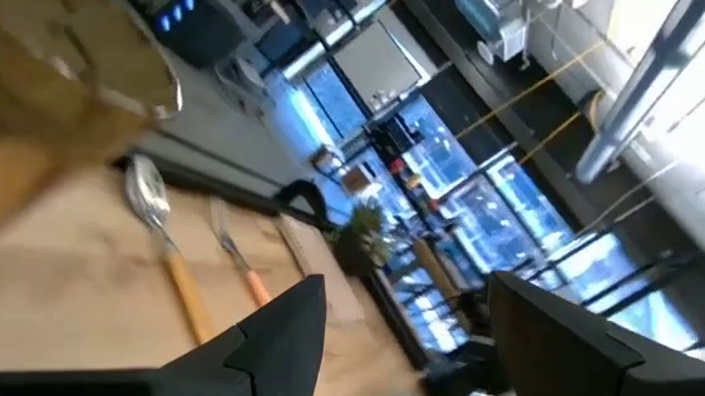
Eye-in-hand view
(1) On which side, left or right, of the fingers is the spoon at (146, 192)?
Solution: left
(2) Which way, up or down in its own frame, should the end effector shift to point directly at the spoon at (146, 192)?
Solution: down
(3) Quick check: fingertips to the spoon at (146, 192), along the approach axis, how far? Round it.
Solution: 25 centimetres
